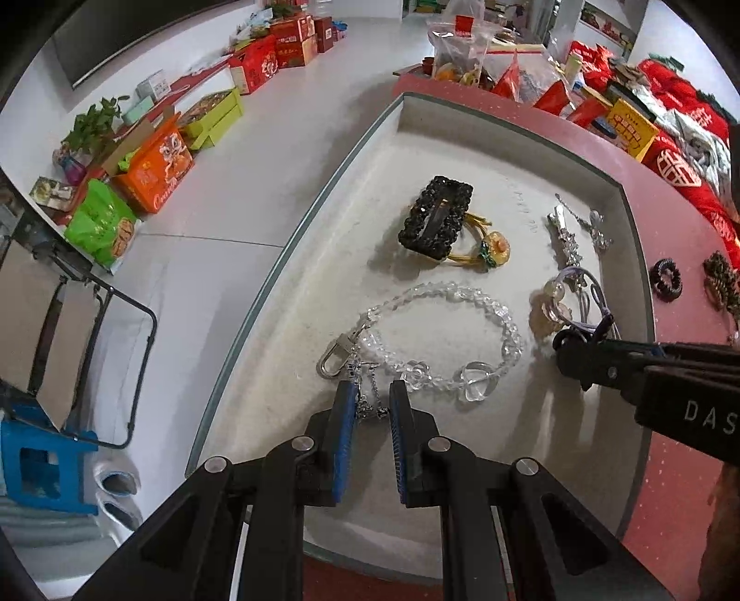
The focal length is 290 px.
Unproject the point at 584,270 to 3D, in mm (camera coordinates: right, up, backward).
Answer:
(137, 30, -146)

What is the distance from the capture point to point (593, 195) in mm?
180

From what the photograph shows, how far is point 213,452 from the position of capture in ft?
0.32

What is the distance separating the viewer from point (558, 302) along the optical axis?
0.455ft

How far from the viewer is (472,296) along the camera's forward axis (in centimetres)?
14.6

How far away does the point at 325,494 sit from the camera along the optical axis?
0.06 m

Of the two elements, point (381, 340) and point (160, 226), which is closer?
point (381, 340)

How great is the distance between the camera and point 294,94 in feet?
4.12

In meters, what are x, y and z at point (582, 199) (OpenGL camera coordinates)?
(0.184, 0.102, -0.185)

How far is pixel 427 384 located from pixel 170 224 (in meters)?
1.18

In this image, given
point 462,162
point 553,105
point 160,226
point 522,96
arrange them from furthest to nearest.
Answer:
point 160,226, point 522,96, point 553,105, point 462,162

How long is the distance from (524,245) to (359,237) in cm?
10.5

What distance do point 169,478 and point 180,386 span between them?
279mm

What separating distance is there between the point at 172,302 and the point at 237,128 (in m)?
1.00

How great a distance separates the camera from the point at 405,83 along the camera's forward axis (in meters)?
0.25

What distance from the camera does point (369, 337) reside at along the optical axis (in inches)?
5.37

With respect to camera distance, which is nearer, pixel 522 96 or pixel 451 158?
pixel 451 158

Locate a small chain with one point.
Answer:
(368, 398)
